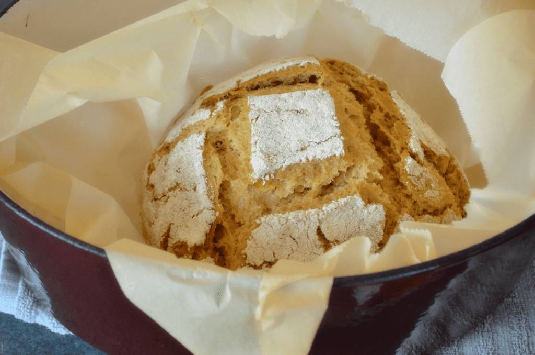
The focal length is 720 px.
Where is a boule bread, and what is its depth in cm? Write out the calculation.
Pixel: (296, 166)
Endpoints: (143, 187), (446, 147)
Size in the image = √((446 − 143)² + (187 − 147)²) = 306 px
Actual size ≈ 19.0 cm
Depth = focal length × actual size / size in the image = 720 × 19.0 / 306 = 44.7 cm
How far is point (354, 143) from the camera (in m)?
0.45
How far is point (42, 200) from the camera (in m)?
0.42
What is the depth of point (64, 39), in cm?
52.8
